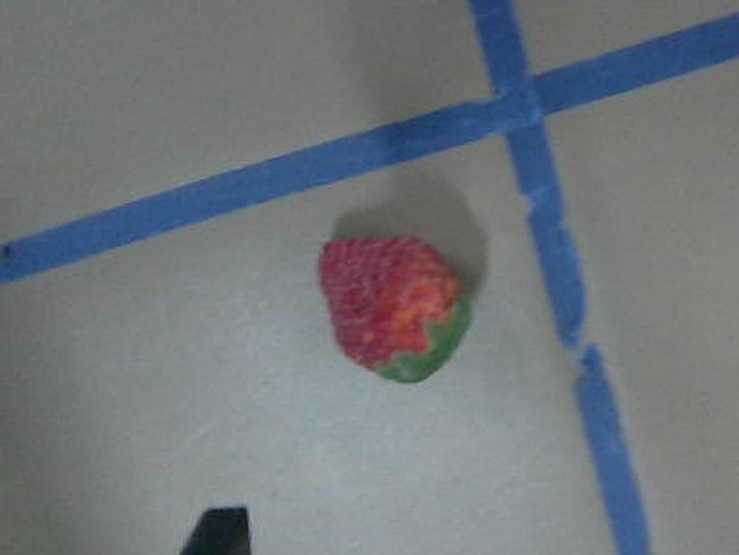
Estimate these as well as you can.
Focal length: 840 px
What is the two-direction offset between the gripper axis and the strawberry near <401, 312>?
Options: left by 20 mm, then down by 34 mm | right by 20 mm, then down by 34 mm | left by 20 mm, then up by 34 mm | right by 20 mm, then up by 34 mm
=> left by 20 mm, then up by 34 mm
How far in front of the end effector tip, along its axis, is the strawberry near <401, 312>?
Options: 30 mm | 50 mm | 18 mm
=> 30 mm
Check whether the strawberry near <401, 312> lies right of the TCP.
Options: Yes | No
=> No
